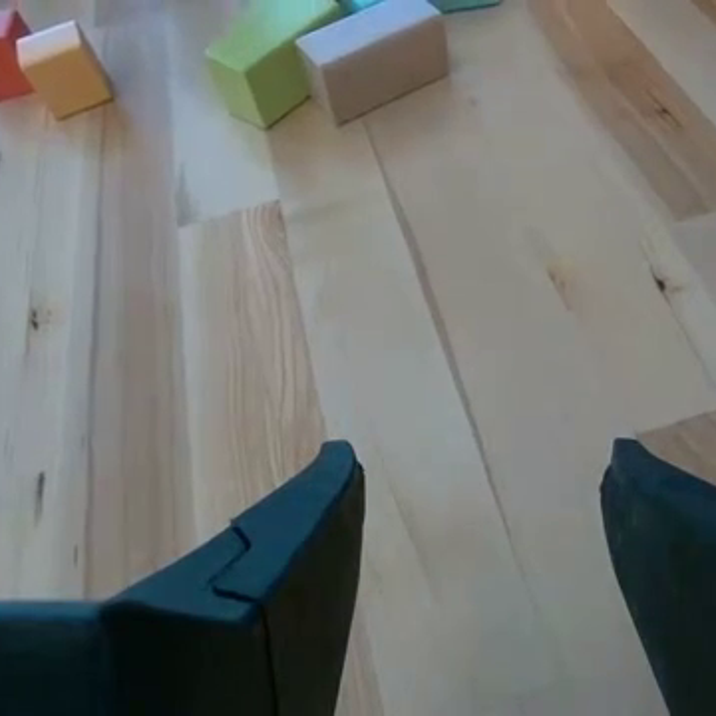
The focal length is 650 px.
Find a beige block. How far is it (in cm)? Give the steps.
Position in the image: (60, 62)
Edge pixels: (31, 82), (96, 57)
Apparent size = √((96 - 31)² + (82 - 57)²) = 70 px
Actual size ≈ 3.3 cm
Distance from the camera = focal length · actual size / apparent size = 650 · 3.3 / 70 = 30.6 cm
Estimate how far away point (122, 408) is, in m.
0.22
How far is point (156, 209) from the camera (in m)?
0.28
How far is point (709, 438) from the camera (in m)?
0.18
